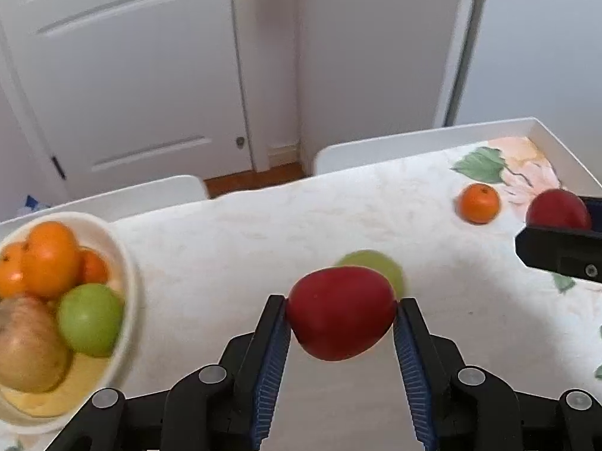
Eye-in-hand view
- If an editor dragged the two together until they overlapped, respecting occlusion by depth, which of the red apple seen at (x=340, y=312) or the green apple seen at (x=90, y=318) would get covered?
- The green apple
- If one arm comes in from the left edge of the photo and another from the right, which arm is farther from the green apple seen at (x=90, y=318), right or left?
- Right
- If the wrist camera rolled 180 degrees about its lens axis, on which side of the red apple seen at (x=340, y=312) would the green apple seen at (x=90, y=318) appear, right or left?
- Right
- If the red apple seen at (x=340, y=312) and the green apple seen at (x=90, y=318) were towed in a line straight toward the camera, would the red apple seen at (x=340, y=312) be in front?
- Yes
